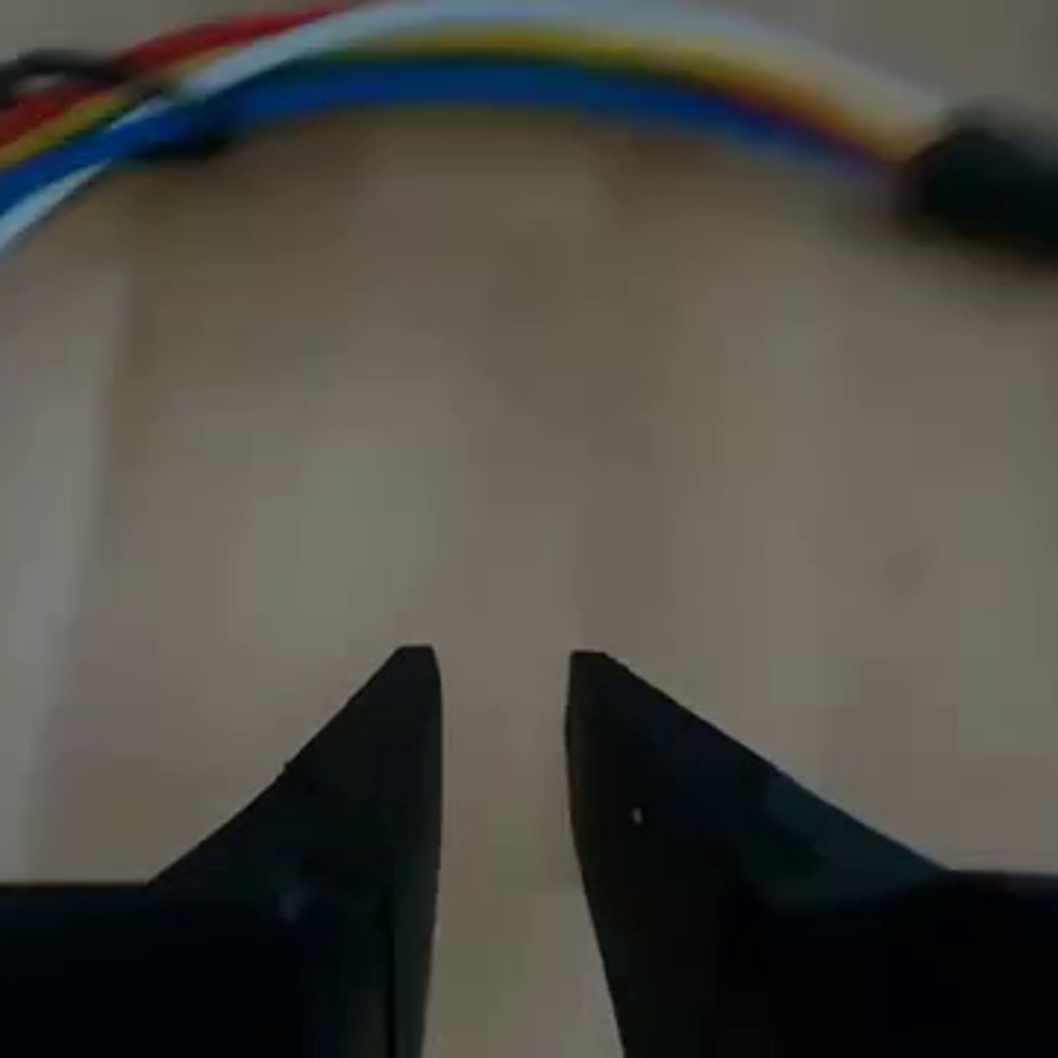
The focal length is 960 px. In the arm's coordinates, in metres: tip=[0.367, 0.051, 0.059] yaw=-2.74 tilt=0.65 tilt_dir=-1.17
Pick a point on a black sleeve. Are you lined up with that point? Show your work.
Black sleeve: pixel (1027, 183)
Where the gripper would land if it went straight down: (457, 739)
Gap right in the image: about 0.108 m
Gap up in the image: about 0.101 m
Image right, in the arm's axes = (cos(yaw), sin(yaw)) = (cos(-2.74), sin(-2.74)) = (-0.920, -0.391)
Image up, in the arm's axes = (-sin(yaw), cos(yaw)) = (0.391, -0.920)
Move = gap right * image right + gap up * image up = 0.108 * (-0.920, -0.391) + 0.101 * (0.391, -0.920) = (-0.060, -0.135) m
Goal = tip + move = (0.367, 0.051) + (-0.060, -0.135) = (0.307, -0.084) m
Length of the move = sqrt((-0.060)^2 + (-0.135)^2) = 0.148 m
Lined up (within 0.02 m)? 0.148 >= 0.02, so no
